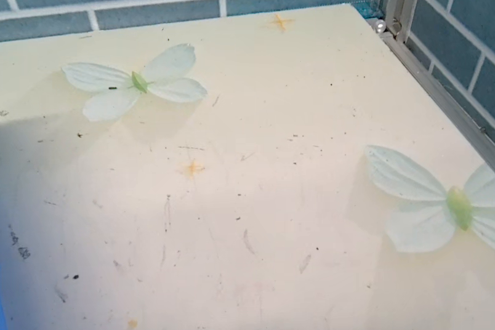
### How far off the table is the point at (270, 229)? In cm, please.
0.0 centimetres.

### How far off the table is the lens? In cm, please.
17.8 centimetres.

